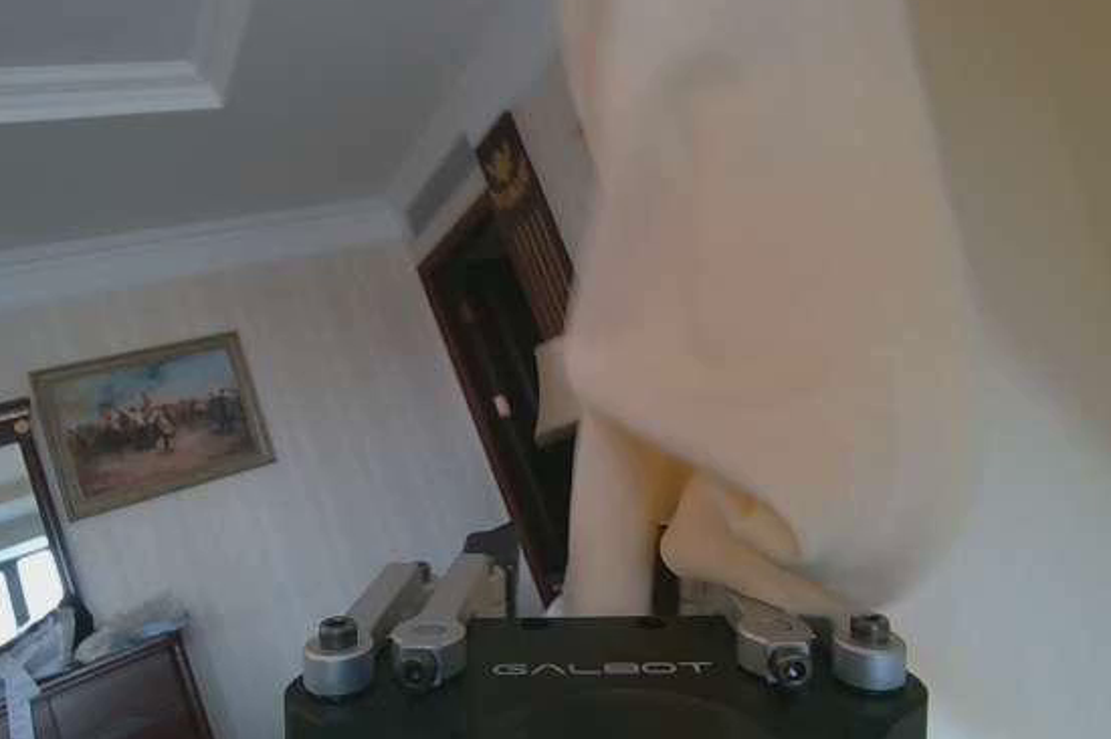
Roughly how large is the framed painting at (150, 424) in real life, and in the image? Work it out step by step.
True size ~ 61.3 cm
Edges: (129, 352), (170, 492)
Apparent size = sqrt((170 - 129)**2 + (492 - 352)**2) = 146 px
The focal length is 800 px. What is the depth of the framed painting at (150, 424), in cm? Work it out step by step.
Distance = focal length * true size / apparent size = 800 * 61.3 / 146 = 335.9 cm
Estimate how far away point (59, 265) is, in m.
3.29
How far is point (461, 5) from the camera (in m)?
2.76
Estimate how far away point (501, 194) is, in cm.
325.0
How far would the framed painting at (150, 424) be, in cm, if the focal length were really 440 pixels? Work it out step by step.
Distance = focal length * true size / apparent size = 440 * 61.3 / 146 = 184.7 cm
